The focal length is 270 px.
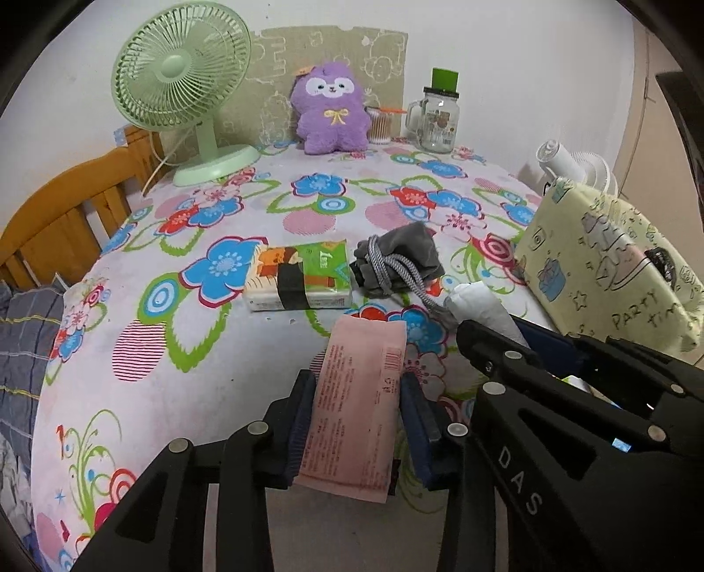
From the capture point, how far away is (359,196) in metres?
0.303

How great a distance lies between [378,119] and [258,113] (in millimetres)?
252

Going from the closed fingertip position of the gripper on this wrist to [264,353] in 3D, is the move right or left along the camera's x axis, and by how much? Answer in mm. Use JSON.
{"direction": "left", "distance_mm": 56}

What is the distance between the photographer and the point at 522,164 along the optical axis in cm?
65.8

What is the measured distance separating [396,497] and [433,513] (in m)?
0.021

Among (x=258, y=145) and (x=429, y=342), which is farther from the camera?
(x=258, y=145)

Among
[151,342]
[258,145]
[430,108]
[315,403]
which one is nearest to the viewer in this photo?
[315,403]

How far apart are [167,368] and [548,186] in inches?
34.92

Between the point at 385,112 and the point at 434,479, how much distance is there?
0.560 m

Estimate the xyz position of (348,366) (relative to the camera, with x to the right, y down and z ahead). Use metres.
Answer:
(-0.003, 0.027, 0.124)

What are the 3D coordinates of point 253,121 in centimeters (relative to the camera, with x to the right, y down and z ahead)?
(-21.7, -39.8, 44.9)

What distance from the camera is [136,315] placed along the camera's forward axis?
0.573ft

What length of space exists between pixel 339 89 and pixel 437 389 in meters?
0.503

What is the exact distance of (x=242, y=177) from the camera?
14.06 inches

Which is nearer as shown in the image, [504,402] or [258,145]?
[504,402]

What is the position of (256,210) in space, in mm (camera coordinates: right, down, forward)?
(-112, -110, 281)

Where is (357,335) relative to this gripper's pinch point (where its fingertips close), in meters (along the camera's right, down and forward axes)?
(0.002, -0.021, 0.006)

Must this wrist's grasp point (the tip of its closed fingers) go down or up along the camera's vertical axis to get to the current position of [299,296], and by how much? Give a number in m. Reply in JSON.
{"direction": "up", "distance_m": 0.042}

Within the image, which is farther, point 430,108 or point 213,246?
point 430,108

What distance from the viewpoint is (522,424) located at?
51mm

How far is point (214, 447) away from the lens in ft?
0.232

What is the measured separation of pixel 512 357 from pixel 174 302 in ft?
0.748

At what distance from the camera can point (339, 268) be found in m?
0.175

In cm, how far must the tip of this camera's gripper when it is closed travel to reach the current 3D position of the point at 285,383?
4.3

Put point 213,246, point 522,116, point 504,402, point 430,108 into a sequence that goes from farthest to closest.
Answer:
1. point 522,116
2. point 430,108
3. point 213,246
4. point 504,402

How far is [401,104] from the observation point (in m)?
0.493

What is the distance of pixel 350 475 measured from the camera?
0.308ft
